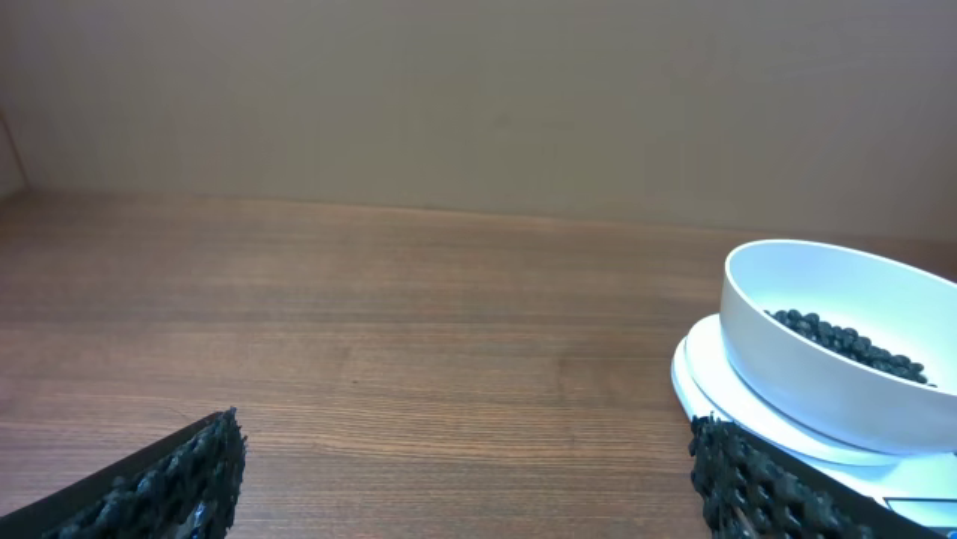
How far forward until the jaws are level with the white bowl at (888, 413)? 115 mm.
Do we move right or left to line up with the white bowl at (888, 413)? Right.
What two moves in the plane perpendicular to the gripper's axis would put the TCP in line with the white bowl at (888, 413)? 206 mm to the right, then 99 mm down.
